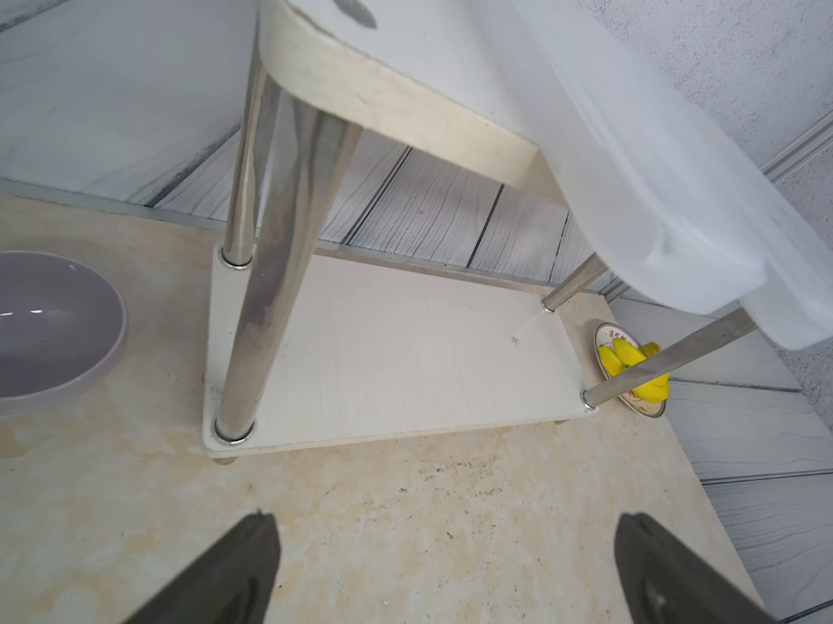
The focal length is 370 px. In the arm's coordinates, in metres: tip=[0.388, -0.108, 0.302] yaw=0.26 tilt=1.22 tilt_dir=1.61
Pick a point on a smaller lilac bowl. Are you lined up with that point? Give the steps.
Smaller lilac bowl: at (14, 323)
Going straight down, the gripper lands at: (250, 602)
Error right in the picture ≈ -0.219 m
Error up in the picture ≈ 0.153 m
Picture right, in the arm's axes = (cos(yaw), sin(yaw)) = (cos(0.26), sin(0.26)) = (0.966, 0.257)
Picture up, in the arm's axes = (-sin(yaw), cos(yaw)) = (-0.257, 0.966)
Move = error right · picture right + error up · picture up = -0.219 · (0.966, 0.257) + 0.153 · (-0.257, 0.966) = (-0.251, 0.092) m
New position = tip + move = (0.388, -0.108) + (-0.251, 0.092) = (0.137, -0.016) m
Length of the move = √((-0.251)² + 0.092²) = 0.267 m
Lined up (within 0.02 m)? 0.267 ≥ 0.02, so no
